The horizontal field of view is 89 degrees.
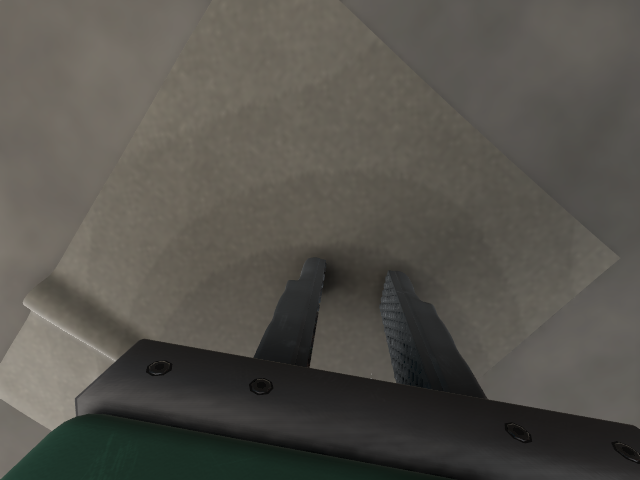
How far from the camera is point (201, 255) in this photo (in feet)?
0.618

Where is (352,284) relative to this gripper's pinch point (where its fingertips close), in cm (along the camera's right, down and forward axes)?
(0.0, 0.1, 0.3)

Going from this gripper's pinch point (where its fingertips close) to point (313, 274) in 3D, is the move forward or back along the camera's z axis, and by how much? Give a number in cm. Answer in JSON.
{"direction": "back", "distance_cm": 2.8}

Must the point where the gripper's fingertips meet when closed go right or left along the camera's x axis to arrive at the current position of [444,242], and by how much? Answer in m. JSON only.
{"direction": "right", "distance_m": 0.048}

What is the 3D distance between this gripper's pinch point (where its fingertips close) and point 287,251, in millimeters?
41

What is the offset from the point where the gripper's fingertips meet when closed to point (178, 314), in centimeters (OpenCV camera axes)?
(-10.5, 2.1, 1.7)

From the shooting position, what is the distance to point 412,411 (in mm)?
64

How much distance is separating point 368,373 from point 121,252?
164 millimetres

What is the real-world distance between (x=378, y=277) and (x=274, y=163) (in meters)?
0.084

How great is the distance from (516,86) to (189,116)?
0.161 m

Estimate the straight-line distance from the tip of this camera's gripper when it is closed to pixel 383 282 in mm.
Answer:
17

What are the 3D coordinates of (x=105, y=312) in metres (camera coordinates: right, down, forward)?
(-0.132, 0.045, 0.201)

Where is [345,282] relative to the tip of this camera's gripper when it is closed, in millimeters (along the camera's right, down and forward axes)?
(-4, -1, 3)

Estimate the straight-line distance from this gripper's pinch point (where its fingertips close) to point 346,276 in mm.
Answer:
6

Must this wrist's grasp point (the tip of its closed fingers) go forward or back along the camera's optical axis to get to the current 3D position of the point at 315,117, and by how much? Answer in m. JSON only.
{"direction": "back", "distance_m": 0.019}

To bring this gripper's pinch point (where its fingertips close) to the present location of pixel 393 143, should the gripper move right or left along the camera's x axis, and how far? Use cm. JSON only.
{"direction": "right", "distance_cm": 1.8}

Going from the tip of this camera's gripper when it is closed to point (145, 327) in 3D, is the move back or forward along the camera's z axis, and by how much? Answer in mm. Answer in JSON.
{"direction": "forward", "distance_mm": 20}

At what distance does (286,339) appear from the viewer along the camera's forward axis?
99 millimetres

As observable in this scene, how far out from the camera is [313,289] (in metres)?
0.139

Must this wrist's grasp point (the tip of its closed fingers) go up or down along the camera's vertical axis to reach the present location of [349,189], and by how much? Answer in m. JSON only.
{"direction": "up", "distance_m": 0.051}
